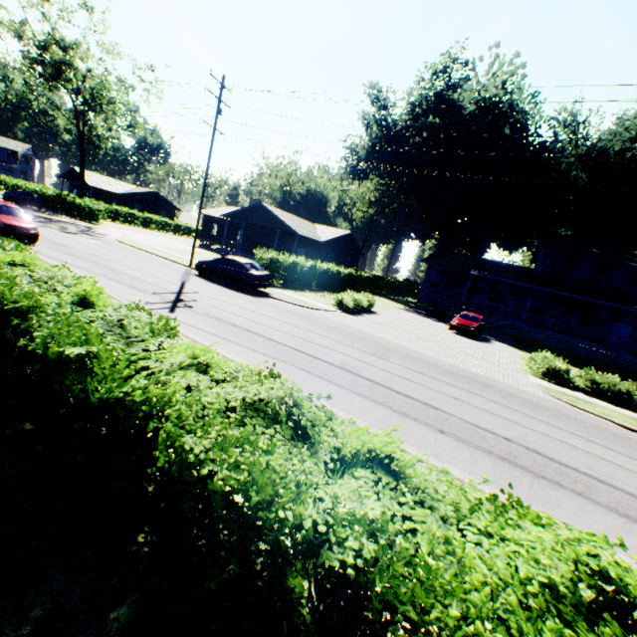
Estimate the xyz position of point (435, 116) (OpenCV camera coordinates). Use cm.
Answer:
(1561, -2689, 4250)

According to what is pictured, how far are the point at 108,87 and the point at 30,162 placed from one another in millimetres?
55767

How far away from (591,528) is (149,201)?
69286 millimetres

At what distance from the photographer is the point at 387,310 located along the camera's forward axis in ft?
89.6

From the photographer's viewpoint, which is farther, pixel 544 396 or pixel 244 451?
pixel 544 396

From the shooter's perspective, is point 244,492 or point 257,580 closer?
point 244,492

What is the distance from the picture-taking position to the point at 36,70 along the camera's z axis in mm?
40031

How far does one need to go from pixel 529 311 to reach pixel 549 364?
63.4 ft

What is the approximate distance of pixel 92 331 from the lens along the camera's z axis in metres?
3.27

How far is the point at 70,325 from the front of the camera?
3.15 m

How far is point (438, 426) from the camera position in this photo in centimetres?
728

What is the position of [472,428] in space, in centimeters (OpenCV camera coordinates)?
(369, 264, 764)

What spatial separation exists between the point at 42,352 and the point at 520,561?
4.26 m

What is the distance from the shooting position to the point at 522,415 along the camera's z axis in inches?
372

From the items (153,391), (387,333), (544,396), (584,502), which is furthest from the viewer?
(387,333)

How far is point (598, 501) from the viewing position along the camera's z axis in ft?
19.4

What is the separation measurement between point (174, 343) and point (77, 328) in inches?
40.8

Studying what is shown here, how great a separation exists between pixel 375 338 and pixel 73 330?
40.8 feet

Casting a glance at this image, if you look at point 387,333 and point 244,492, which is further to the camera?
point 387,333

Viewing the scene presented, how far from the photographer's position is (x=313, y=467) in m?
2.06

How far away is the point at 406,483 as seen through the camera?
7.11 feet

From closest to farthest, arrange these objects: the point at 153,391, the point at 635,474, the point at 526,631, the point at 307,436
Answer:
the point at 526,631
the point at 153,391
the point at 307,436
the point at 635,474

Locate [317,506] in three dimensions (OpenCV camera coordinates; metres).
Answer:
(-0.01, 0.98, 1.66)
